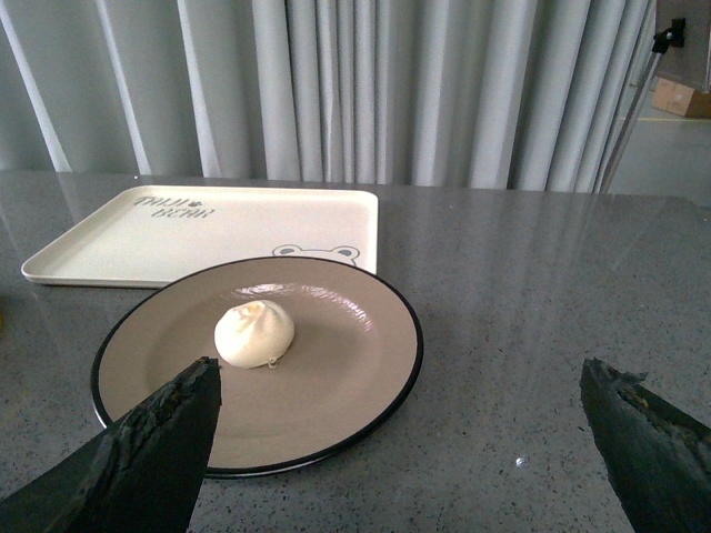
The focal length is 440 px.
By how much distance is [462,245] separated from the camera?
536mm

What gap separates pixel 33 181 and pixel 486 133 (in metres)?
0.709

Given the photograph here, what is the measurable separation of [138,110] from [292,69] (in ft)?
0.820

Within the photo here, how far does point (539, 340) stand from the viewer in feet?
1.253

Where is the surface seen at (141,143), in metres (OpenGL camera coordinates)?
(-0.341, 0.204, -0.700)

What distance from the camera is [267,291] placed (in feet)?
1.246

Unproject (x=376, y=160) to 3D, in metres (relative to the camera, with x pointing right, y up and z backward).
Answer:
(0.031, 0.174, -0.690)

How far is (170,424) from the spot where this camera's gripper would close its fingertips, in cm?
4.7

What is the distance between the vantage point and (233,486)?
25.8cm

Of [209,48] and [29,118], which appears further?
[29,118]

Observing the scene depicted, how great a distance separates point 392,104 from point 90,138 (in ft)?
1.645

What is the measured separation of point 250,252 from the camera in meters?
0.505

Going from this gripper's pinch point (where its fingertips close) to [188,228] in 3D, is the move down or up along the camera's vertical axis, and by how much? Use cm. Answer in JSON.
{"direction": "up", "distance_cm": 7.8}

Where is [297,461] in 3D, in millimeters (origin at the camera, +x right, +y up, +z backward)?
(-30, -97, -224)

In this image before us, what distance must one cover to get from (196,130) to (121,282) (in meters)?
0.380

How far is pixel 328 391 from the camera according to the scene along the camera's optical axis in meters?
0.299

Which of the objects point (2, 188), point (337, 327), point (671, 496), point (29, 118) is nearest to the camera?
point (671, 496)

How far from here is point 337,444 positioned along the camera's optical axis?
0.765ft

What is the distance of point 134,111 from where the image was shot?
67.3 cm

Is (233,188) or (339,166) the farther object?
(339,166)

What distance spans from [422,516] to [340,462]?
5.8 cm

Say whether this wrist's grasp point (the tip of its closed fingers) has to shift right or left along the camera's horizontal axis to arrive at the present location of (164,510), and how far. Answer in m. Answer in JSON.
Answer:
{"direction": "left", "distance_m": 0.042}

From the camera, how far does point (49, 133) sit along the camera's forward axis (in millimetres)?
698

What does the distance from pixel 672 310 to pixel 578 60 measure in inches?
14.58

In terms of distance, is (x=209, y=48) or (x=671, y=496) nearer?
(x=671, y=496)

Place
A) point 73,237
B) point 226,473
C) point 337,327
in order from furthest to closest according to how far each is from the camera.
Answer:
point 73,237, point 337,327, point 226,473

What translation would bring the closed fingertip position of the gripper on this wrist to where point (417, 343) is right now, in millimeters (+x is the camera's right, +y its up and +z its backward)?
(34, -27, -201)
